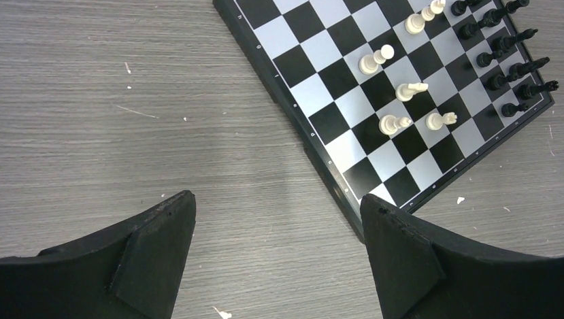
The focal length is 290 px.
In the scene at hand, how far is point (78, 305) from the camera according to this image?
6.4 centimetres

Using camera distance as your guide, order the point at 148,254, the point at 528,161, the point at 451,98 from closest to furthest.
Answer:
the point at 148,254 < the point at 451,98 < the point at 528,161

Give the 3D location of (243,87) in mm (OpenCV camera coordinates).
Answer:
(-37, -70, 285)

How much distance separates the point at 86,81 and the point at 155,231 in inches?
8.78

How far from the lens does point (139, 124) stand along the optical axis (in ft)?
0.870

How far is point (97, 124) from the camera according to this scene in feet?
0.847

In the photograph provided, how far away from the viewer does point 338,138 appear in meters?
0.285

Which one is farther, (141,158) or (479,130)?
(479,130)

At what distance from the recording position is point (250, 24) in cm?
27.1

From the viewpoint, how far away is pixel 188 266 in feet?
0.885

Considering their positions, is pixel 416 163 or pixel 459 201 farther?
pixel 459 201

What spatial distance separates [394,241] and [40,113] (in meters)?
0.295

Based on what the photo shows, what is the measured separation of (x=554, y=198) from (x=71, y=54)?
0.547 metres

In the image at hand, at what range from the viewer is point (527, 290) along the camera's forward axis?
5.0cm

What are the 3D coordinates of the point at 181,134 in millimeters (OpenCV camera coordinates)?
(-93, -23, 272)

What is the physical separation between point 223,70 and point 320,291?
238 mm

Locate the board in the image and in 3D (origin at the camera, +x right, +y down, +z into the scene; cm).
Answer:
[313, 92], at (3.0, -6.3, 28.1)

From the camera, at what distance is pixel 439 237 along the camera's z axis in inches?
3.33
